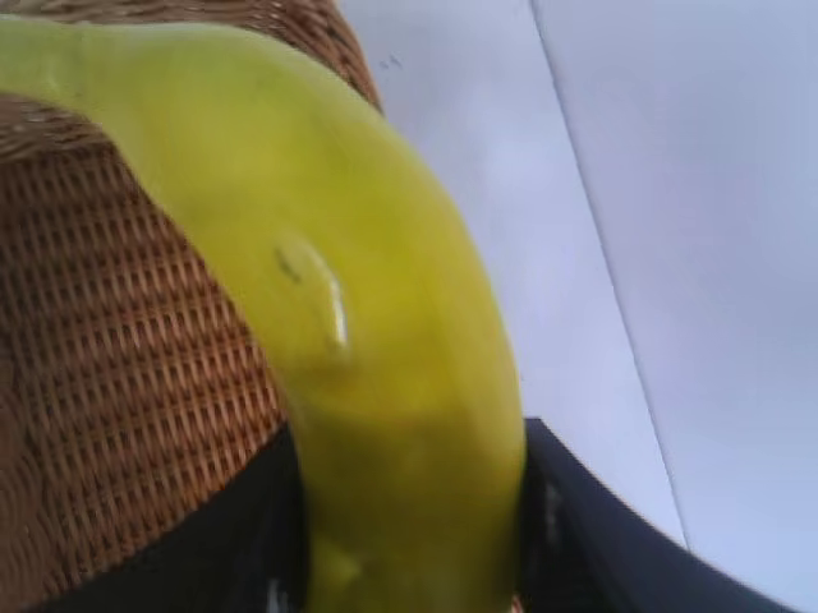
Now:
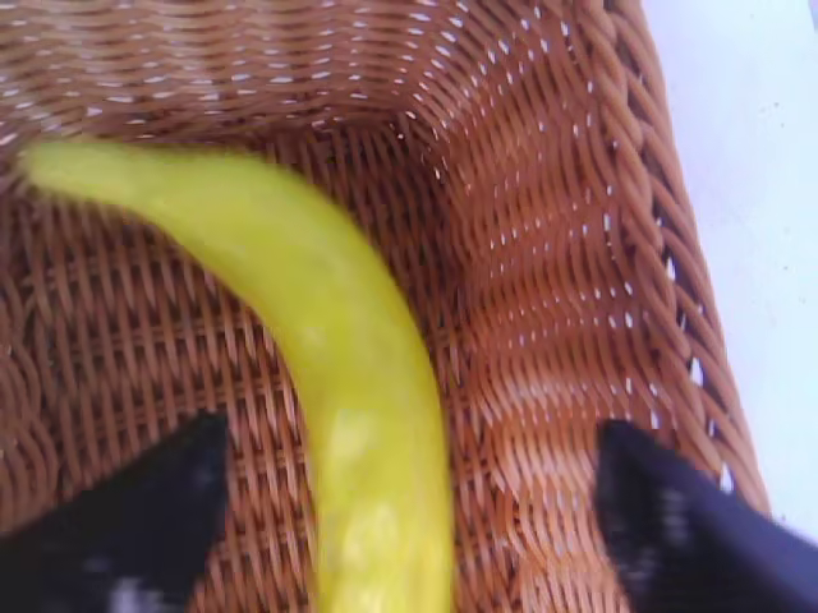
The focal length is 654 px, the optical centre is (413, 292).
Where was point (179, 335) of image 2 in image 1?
[91, 277]
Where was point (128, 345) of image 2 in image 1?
[54, 285]
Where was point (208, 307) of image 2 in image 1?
[110, 257]
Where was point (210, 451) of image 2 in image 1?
on the gripper
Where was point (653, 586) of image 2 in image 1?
on the gripper
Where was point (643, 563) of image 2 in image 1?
on the gripper
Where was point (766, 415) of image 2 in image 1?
[516, 317]
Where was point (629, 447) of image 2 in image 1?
on the gripper
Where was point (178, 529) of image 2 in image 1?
on the gripper
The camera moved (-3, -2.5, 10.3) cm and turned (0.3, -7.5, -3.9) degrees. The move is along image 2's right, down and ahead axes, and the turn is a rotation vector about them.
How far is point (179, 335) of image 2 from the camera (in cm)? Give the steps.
Same point in image 1: (91, 277)
Lens distortion: small
Corrected for the turn = (91, 277) rotated by (-0.3, 7.5, 3.9) degrees = (193, 263)
Disparity in y = 263 - 335 = -72 px
Pixels from centre = 263 - 292 = -29 px
Depth = (focal length * move down - pixels from centre * move ahead) / disparity = (654 * (-2.5) - (-29) * 10.3) / (-72) = (-1635 - (-298.7)) / (-72) = -1336.3 / (-72) = 18.6 cm
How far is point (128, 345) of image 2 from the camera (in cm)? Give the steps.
Same point in image 1: (54, 285)
Lens distortion: small
Corrected for the turn = (54, 285) rotated by (-0.3, 7.5, 3.9) degrees = (160, 269)
Disparity in y = 269 - 345 = -76 px
Pixels from centre = 269 - 292 = -23 px
Depth = (focal length * move down - pixels from centre * move ahead) / disparity = (654 * (-2.5) - (-23) * 10.3) / (-76) = (-1635 - (-236.9)) / (-76) = -1398.1 / (-76) = 18.4 cm
